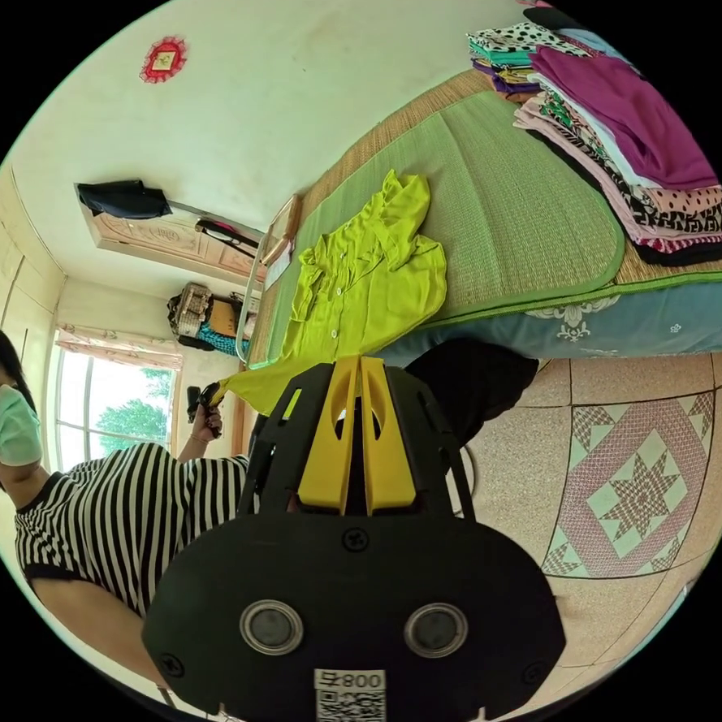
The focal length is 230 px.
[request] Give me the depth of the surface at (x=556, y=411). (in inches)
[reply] Its depth is about 23.3 inches.
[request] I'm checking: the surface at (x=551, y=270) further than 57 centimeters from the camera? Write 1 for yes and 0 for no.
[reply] 0
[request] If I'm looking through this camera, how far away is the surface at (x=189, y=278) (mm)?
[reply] Its depth is about 1977 millimeters.
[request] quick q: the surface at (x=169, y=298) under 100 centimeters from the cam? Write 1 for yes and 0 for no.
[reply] 0
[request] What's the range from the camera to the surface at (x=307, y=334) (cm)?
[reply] Roughly 71.7 centimeters.
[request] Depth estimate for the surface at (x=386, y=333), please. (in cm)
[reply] About 46.2 centimeters.
